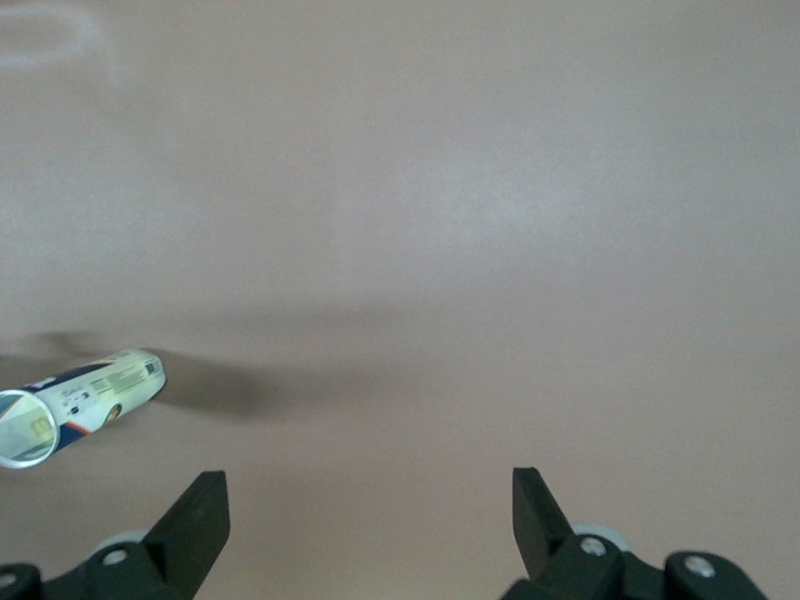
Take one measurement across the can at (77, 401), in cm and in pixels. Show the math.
Physical span ≈ 7.1 cm
Edge pixels: (67, 372), (88, 434)
Span in the image = sqrt((88 - 67)^2 + (434 - 372)^2) = 65 px
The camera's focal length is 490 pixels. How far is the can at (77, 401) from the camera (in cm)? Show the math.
Distance from the camera = focal length * physical span / span in the image = 490 * 7.1 / 65 = 53.5 cm
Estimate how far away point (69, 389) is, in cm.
49.0
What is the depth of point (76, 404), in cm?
48.6
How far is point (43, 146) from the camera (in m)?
0.627
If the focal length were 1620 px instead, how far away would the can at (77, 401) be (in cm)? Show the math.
Distance from the camera = focal length * physical span / span in the image = 1620 * 7.1 / 65 = 177.0 cm
